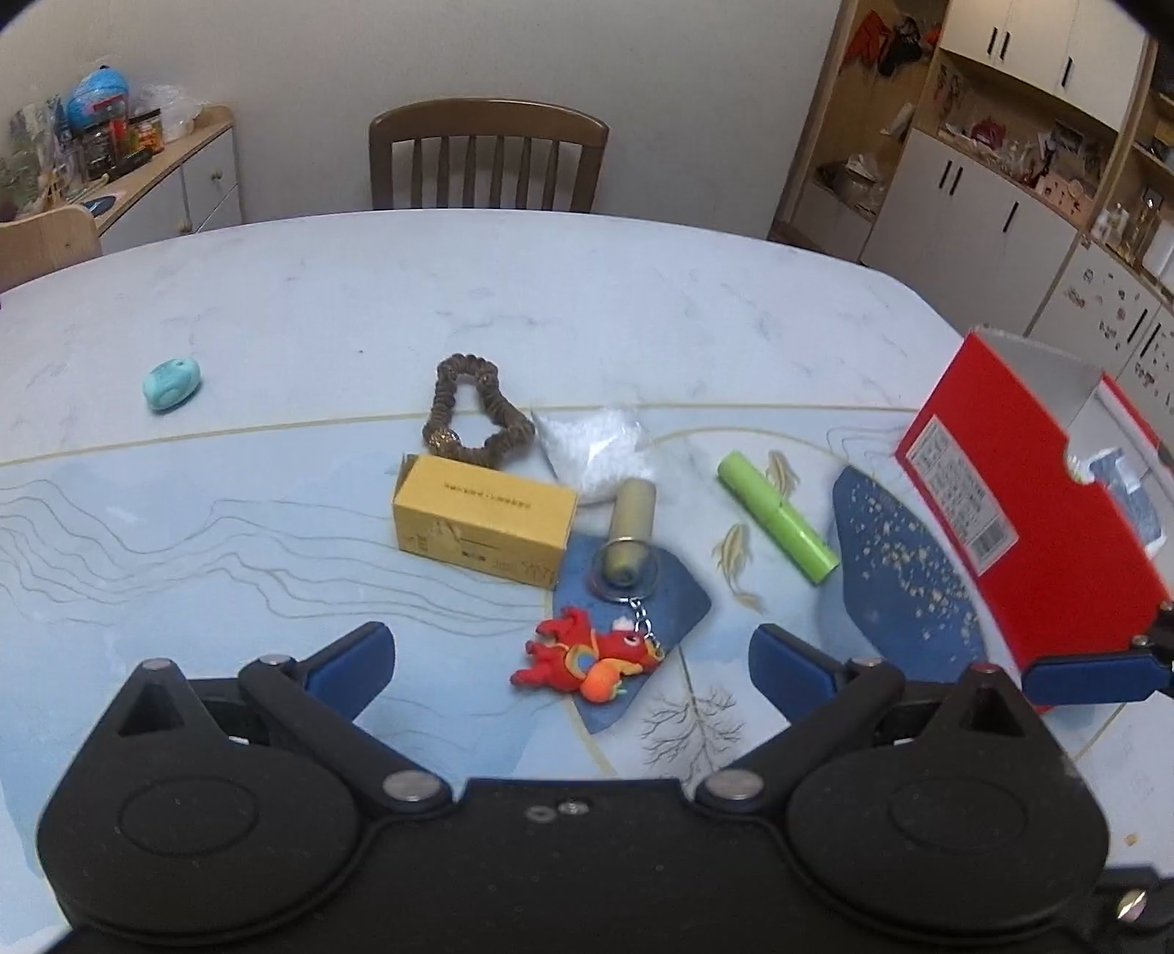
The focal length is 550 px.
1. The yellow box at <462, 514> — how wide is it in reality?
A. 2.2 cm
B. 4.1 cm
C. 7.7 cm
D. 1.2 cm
B
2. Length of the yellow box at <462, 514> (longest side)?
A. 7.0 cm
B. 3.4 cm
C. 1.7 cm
A
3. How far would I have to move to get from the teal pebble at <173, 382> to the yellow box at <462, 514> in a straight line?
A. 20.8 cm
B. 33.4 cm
A
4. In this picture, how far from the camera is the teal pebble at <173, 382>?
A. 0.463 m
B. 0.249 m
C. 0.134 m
B
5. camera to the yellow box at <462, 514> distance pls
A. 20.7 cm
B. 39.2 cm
A
